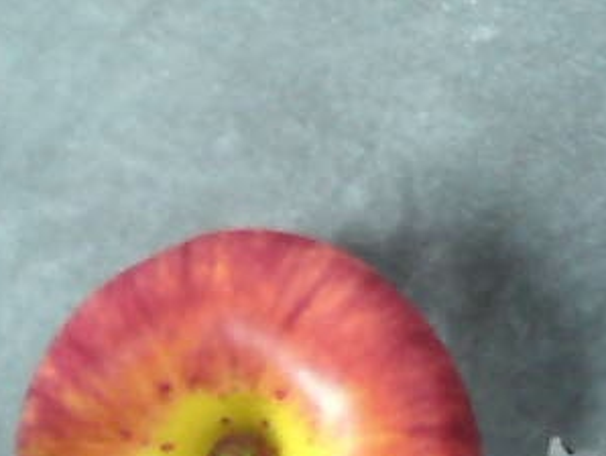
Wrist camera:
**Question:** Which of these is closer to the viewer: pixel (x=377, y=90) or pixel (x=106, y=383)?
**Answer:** pixel (x=106, y=383)

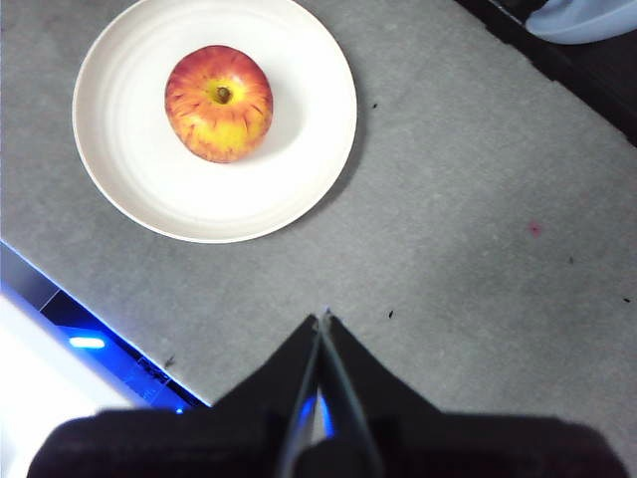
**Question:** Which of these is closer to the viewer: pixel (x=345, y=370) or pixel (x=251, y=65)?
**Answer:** pixel (x=345, y=370)

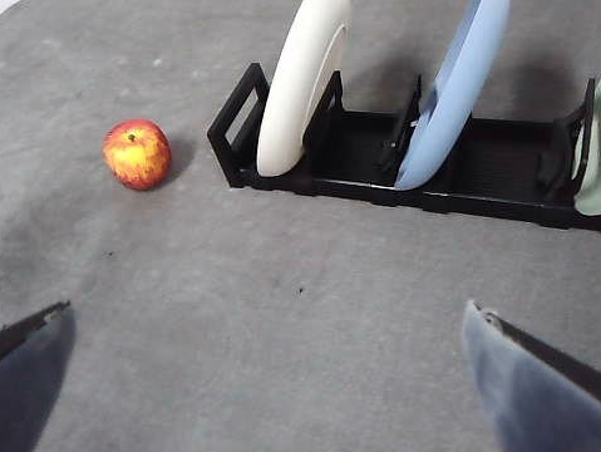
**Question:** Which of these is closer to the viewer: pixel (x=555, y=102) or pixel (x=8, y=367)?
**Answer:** pixel (x=8, y=367)

